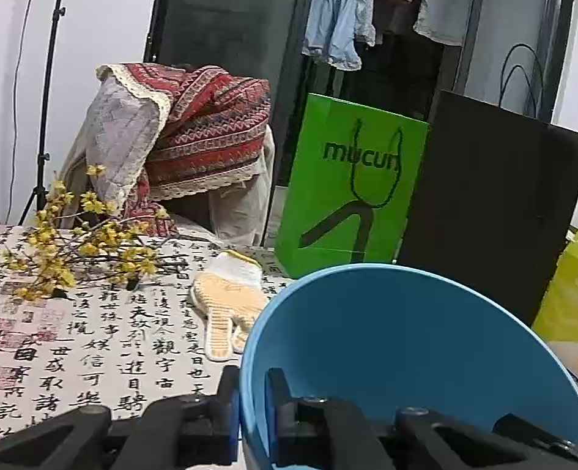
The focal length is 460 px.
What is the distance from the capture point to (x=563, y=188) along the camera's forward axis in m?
0.62

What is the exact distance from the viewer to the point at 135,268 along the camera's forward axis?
1.866 feet

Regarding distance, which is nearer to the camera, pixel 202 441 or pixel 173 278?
pixel 202 441

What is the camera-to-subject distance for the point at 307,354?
19.9cm

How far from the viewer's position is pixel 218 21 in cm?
198.1

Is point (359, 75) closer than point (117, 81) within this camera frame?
No

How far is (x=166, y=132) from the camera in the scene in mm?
1100

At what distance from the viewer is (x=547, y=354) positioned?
18.5cm

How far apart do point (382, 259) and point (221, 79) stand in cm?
71.2

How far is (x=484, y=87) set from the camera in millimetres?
2478

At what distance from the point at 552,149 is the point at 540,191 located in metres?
0.07

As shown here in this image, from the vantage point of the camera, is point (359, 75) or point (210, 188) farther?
point (359, 75)

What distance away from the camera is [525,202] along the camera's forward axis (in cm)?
65.4

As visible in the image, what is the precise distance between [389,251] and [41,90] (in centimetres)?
154.9

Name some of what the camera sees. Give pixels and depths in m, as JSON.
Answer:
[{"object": "blue bowl", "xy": [411, 347], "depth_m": 0.214}, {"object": "knitted glove", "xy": [229, 305], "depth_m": 0.559}]

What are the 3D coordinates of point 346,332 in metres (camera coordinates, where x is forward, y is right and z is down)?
(0.208, 0.027, 0.045)

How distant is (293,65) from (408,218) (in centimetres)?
161.0

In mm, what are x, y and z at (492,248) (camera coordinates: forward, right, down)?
(691, 330, 18)
